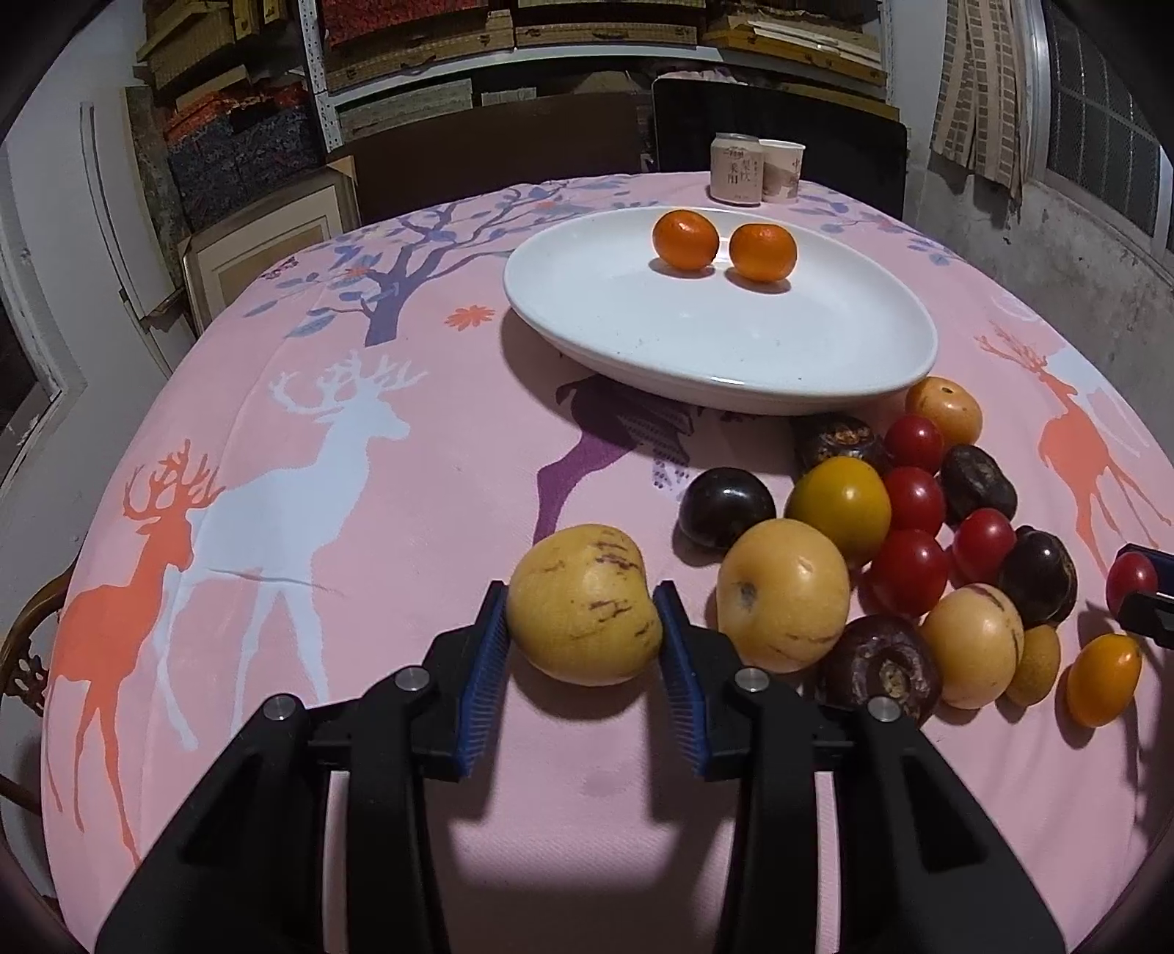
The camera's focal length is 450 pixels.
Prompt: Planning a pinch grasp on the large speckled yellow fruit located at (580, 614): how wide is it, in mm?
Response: ~32 mm.

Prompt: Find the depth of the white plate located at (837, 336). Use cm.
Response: ~22.5 cm.

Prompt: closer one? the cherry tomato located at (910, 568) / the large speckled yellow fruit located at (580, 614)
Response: The large speckled yellow fruit.

